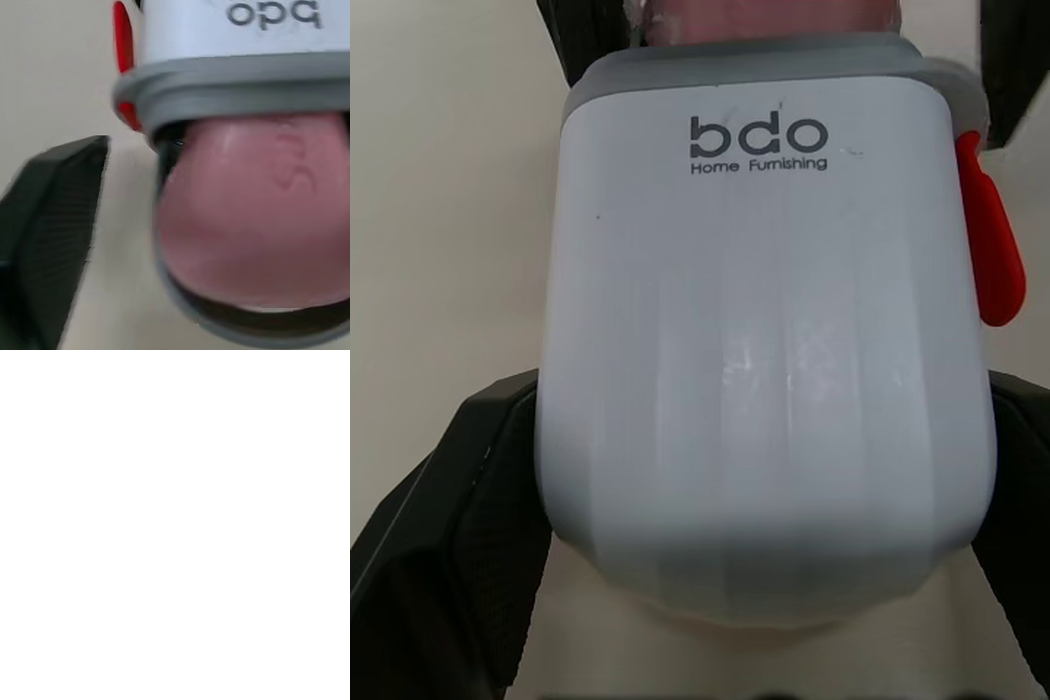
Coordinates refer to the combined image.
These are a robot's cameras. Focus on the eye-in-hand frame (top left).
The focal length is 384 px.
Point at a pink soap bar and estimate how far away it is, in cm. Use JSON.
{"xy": [273, 188], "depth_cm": 6.7}
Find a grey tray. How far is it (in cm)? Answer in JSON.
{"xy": [278, 331], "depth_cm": 7.8}
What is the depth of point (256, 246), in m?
0.069
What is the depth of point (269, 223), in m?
0.068
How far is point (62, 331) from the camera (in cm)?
7.2
